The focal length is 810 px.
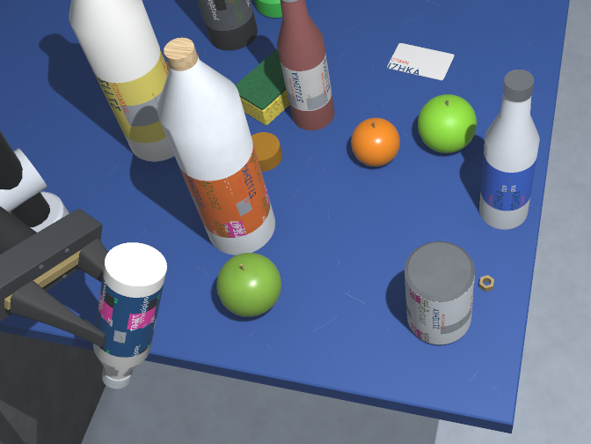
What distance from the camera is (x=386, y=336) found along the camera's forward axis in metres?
0.931

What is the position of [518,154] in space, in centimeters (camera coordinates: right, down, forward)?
(24.3, -7.4, 87.2)

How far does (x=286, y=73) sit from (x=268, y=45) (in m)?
0.201

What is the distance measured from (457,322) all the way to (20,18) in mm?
902

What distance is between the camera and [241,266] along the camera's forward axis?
36.22 inches

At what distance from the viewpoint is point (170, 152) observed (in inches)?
44.25

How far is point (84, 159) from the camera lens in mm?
1152

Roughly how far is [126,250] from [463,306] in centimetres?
35.4

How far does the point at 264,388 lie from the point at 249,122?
0.926 m

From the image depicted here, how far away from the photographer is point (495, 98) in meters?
1.110

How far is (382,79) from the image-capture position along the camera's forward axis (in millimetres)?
1160

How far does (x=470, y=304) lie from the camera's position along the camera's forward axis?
2.864ft

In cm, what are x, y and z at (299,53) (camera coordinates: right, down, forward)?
(0.5, -21.0, 100.7)

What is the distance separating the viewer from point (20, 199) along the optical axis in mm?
998

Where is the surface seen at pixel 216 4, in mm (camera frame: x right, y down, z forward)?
(-113, -311, 1164)

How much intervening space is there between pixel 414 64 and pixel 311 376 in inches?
19.63

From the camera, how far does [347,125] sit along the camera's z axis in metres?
1.120
